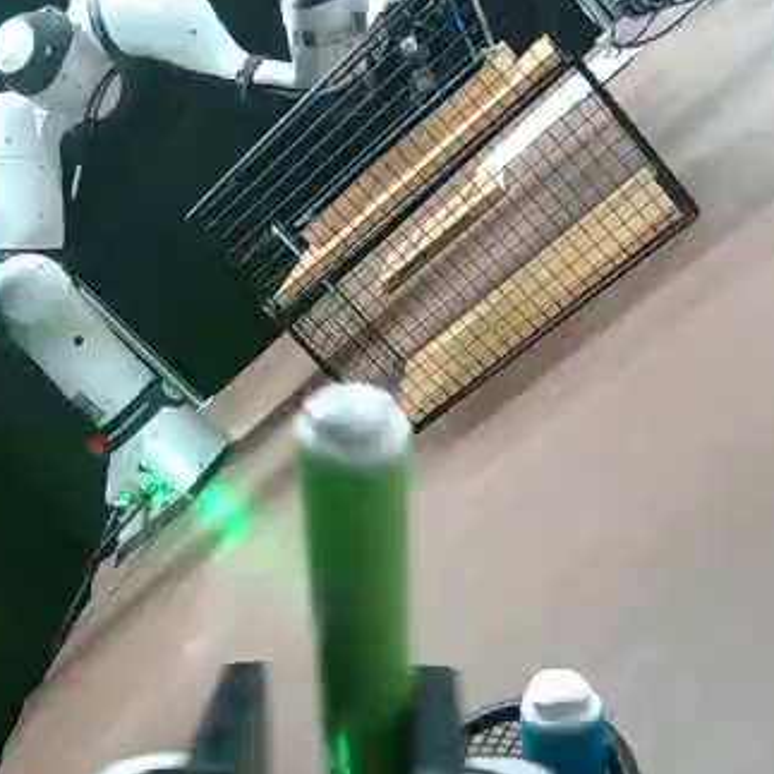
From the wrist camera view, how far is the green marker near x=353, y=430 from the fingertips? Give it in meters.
0.057

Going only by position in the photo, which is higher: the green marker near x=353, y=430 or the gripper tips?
the green marker near x=353, y=430

